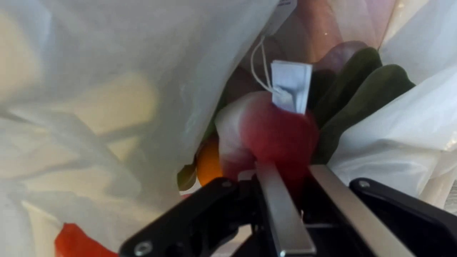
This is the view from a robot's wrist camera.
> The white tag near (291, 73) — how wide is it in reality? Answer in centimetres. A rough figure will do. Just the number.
2
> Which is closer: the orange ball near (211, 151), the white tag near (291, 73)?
white tag
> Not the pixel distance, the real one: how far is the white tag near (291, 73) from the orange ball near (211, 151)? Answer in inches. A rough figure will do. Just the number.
3
